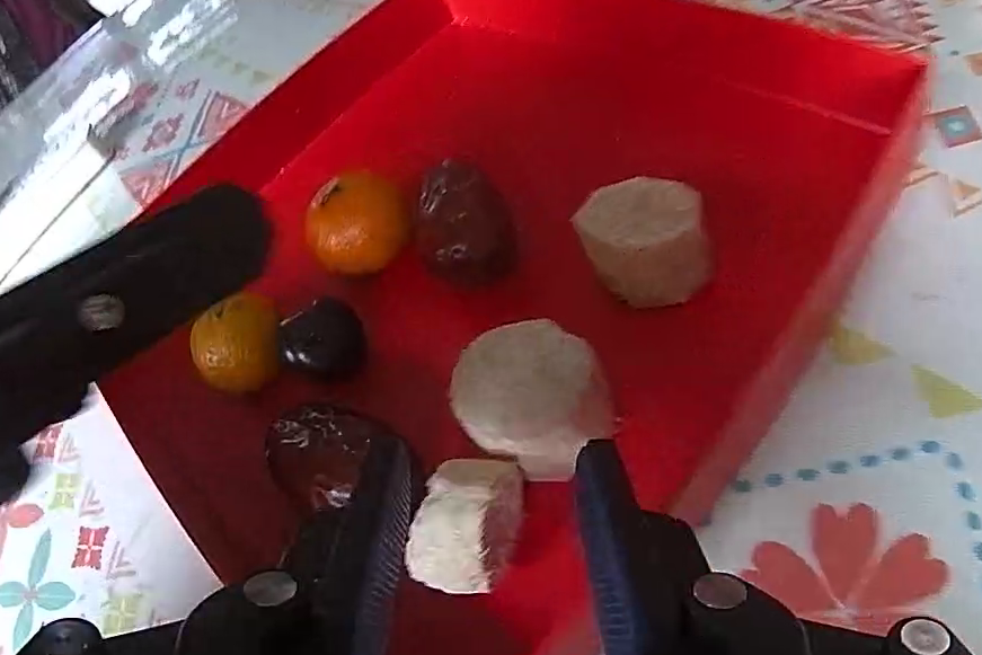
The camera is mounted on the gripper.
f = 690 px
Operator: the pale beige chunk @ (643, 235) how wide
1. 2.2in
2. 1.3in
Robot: 2. 1.3in
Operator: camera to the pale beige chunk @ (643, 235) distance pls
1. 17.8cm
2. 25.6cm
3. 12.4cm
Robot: 1. 17.8cm
